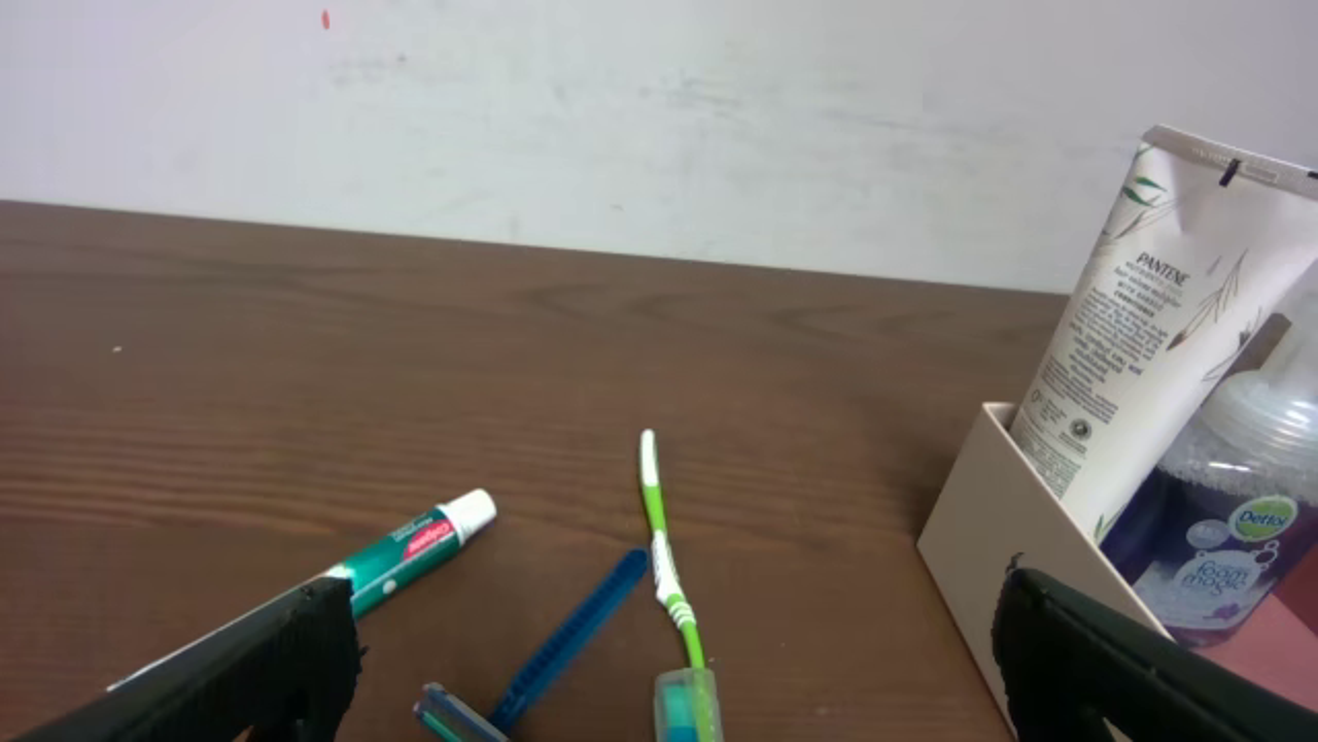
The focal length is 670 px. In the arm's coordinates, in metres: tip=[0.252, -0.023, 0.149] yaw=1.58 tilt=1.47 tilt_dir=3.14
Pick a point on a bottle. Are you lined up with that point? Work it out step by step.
Bottle: at (1216, 532)
Spot straight below the gripper: below the picture
Gap right in the picture ≈ 0.237 m
Gap up in the picture ≈ 0.131 m
Picture right, in the arm's axes = (cos(yaw), sin(yaw)) = (cos(1.58), sin(1.58)) = (-0.009, 1.000)
Picture up, in the arm's axes = (-sin(yaw), cos(yaw)) = (-1.000, -0.009)
Move = gap right · picture right + gap up · picture up = 0.237 · (-0.009, 1.000) + 0.131 · (-1.000, -0.009) = (-0.133, 0.236) m
Goal = tip + move = (0.252, -0.023) + (-0.133, 0.236) = (0.119, 0.213) m
Distance to move = √((-0.133)² + 0.236²) = 0.271 m
Lined up (within 0.02 m)? 0.271 ≥ 0.02, so no
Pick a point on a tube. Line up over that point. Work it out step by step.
Tube: at (1205, 248)
Spot straight below the gripper: below the picture
Gap right in the picture ≈ 0.175 m
Gap up in the picture ≈ 0.143 m
Picture right, in the arm's axes = (cos(yaw), sin(yaw)) = (cos(1.58), sin(1.58)) = (-0.009, 1.000)
Picture up, in the arm's axes = (-sin(yaw), cos(yaw)) = (-1.000, -0.009)
Move = gap right · picture right + gap up · picture up = 0.175 · (-0.009, 1.000) + 0.143 · (-1.000, -0.009) = (-0.145, 0.174) m
Goal = tip + move = (0.252, -0.023) + (-0.145, 0.174) = (0.107, 0.151) m
Distance to move = √((-0.145)² + 0.174²) = 0.226 m
Lined up to begin with (within 0.02 m)? 0.226 ≥ 0.02, so no
